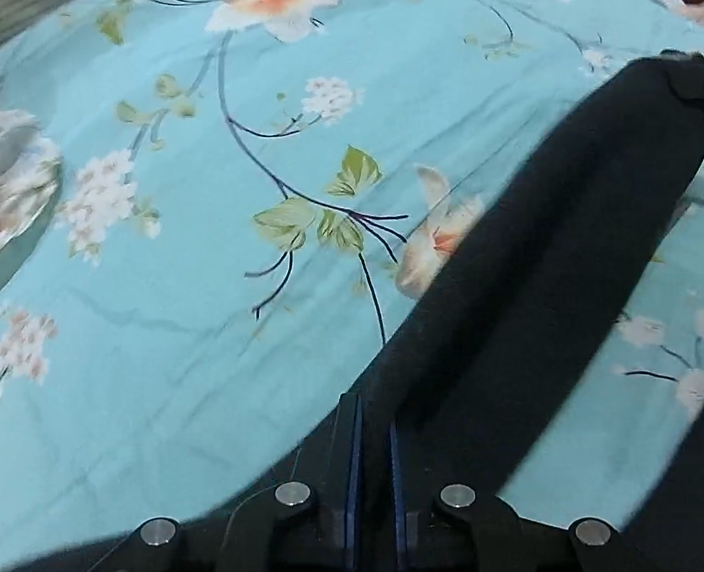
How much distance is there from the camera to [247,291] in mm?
185

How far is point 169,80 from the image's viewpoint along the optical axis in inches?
9.71

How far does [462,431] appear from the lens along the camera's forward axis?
0.141 m

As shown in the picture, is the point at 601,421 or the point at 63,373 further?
the point at 63,373

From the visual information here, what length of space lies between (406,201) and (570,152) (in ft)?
0.257

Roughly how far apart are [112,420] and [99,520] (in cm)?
4.5

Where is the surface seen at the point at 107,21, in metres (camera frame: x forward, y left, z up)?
(0.252, 0.190, 0.202)

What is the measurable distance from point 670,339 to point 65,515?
281 mm

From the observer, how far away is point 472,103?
9.06 inches

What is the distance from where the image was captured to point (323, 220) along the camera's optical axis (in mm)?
196

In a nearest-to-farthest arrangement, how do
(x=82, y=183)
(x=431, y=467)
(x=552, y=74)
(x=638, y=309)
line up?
(x=431, y=467)
(x=638, y=309)
(x=82, y=183)
(x=552, y=74)

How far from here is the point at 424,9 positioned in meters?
0.284

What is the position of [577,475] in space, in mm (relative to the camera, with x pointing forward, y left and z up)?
(142, -87, -73)

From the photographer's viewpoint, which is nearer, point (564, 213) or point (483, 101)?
point (564, 213)

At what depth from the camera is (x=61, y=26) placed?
0.237m

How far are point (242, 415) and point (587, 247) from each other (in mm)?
154

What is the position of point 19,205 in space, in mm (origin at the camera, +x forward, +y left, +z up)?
(206, 202, 49)

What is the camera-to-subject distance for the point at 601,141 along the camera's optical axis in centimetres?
16.6

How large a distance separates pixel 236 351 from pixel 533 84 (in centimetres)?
23.4

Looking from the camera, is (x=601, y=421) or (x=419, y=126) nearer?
(x=601, y=421)

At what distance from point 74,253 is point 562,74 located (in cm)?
31.9

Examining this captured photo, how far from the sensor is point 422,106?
0.228 metres

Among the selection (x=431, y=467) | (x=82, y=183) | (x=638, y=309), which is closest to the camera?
(x=431, y=467)
